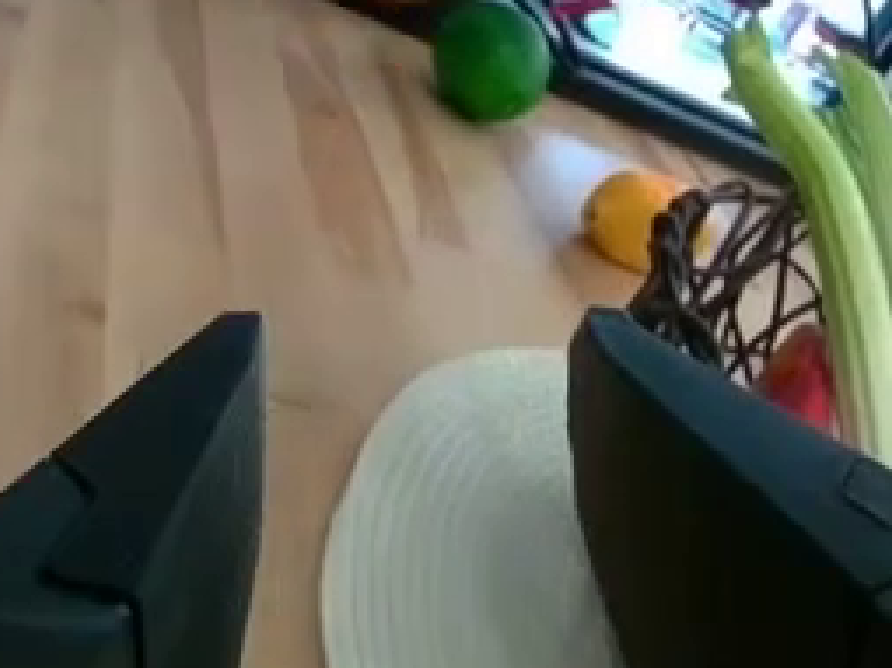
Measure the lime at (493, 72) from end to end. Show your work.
Real size ≈ 7.0 cm
Edge pixels: (493, 5), (493, 120)
Size in pixels = 120 − 5 = 115 px
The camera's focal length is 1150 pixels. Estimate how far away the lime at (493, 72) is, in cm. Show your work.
Distance from the camera = focal length × real size / size in pixels = 1150 × 7.0 / 115 = 70.0 cm
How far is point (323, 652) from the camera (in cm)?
29.8
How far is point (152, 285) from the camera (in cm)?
40.2
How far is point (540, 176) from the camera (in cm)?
66.4
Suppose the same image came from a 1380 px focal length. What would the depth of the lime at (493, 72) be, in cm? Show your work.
Distance from the camera = focal length × real size / size in pixels = 1380 × 7.0 / 115 = 84.0 cm
